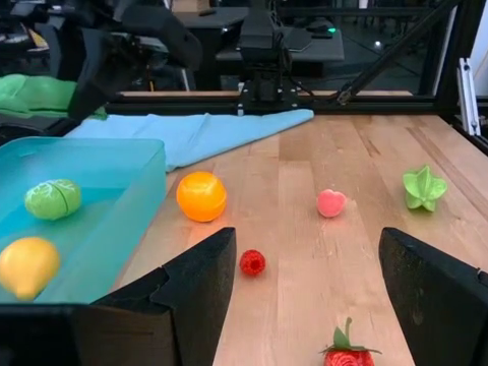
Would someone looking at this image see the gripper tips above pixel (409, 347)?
Yes
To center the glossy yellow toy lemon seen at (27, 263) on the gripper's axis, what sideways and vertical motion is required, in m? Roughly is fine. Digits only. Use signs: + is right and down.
-0.21, +0.09
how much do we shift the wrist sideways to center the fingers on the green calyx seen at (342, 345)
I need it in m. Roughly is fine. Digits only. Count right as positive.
+0.03
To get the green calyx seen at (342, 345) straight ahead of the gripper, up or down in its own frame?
down
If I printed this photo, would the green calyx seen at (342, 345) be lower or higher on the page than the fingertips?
Lower
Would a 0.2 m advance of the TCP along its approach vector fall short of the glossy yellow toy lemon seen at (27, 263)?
No
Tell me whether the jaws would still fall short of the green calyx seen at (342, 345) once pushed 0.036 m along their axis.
Yes
